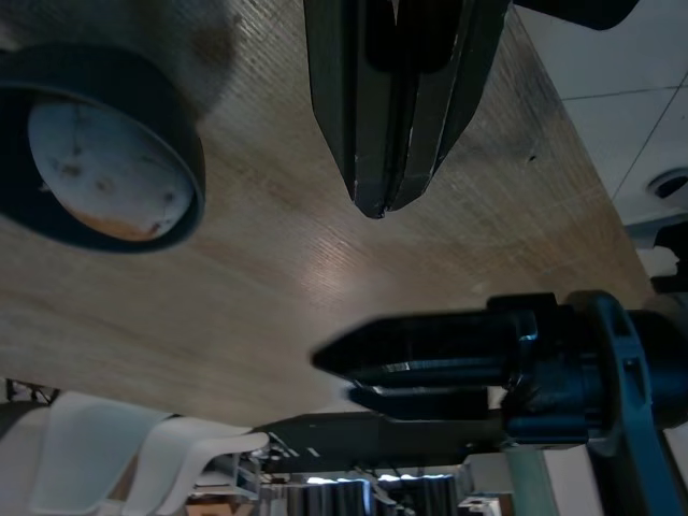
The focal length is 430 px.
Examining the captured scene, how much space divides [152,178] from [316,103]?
10.9 centimetres

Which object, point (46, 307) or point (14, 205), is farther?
point (46, 307)

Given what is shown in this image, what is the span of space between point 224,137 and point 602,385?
0.689ft

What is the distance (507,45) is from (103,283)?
351 mm

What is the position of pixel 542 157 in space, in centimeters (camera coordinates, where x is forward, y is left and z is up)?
(23.4, -10.9, 6.2)

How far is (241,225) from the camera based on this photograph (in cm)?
28.9

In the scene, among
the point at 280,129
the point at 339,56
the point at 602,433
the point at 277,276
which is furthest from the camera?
the point at 277,276

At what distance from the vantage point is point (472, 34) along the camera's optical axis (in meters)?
0.06

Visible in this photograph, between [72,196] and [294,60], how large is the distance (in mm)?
108

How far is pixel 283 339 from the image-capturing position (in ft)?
1.52

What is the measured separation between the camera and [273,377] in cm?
58.5

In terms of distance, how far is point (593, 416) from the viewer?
0.16 meters

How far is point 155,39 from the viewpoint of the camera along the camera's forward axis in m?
0.18

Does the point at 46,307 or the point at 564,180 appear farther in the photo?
the point at 46,307

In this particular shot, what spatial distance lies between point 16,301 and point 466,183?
1.372 ft

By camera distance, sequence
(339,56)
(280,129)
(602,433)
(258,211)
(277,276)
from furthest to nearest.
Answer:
(277,276) → (258,211) → (280,129) → (602,433) → (339,56)

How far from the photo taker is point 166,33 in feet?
0.58

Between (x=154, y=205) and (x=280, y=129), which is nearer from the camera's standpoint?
(x=154, y=205)

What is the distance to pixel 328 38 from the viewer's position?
0.215 feet

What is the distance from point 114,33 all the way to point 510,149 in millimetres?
198

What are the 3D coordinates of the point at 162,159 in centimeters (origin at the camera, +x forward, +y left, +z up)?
(16.4, 7.2, 4.2)

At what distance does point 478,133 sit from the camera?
8.62 inches

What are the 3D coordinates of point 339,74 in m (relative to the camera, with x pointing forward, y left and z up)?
(0.067, 0.001, 0.031)
